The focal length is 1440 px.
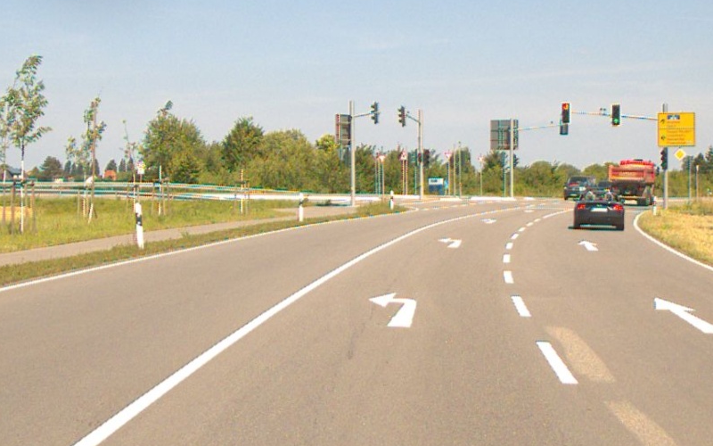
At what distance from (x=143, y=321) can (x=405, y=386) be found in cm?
531

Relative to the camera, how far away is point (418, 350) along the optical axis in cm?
1347

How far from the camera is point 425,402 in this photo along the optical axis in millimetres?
10230

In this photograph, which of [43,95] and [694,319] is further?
[43,95]

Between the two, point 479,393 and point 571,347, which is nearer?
point 479,393

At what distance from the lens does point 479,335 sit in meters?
14.9

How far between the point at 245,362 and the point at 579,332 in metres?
4.49

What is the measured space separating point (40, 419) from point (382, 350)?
474cm

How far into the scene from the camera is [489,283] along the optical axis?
2292 cm

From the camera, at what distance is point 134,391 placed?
1057 centimetres

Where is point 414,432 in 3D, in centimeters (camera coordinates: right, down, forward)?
(36, 124, 900)

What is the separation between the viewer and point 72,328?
14918 mm

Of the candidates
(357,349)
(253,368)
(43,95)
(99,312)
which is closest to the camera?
(253,368)

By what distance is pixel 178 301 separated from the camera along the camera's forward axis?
18351 mm

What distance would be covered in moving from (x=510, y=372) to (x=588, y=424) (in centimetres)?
264

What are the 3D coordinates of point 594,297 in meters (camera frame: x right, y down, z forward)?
(3.29, 0.99, 20.07)

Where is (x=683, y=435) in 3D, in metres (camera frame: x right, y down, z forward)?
(2.03, 1.26, 9.01)

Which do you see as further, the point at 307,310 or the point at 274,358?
the point at 307,310

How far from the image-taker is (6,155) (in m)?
56.0

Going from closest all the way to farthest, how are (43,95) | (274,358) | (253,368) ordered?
1. (253,368)
2. (274,358)
3. (43,95)

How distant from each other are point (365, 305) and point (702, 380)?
7.16m

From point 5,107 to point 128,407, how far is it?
47969 millimetres

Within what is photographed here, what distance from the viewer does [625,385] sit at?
36.8 ft
